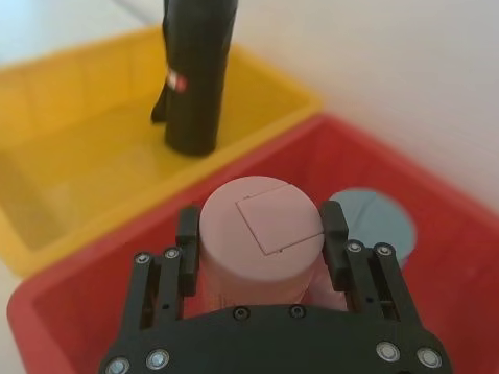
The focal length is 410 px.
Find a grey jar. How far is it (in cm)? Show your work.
Position in the image: (374, 217)
Edge pixels: (332, 198), (416, 241)
Size in the image = sqrt((416 - 332)^2 + (241 - 198)^2) = 94 px
Physical size: about 4.4 cm
Distance from the camera = focal length * physical size / size in the image = 410 * 4.4 / 94 = 19.2 cm
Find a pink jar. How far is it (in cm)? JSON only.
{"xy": [256, 233], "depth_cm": 15.4}
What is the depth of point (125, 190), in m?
0.304
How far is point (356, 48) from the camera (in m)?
0.317
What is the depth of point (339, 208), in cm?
16.1
